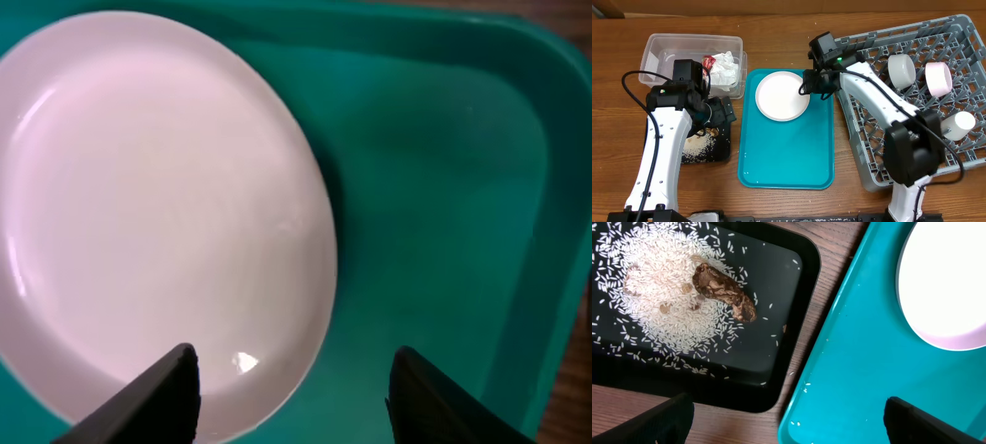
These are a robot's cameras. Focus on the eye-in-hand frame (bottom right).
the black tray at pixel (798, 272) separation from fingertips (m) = 0.156
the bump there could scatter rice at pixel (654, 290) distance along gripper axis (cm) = 13.1
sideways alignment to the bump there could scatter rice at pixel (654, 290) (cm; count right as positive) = -13.9
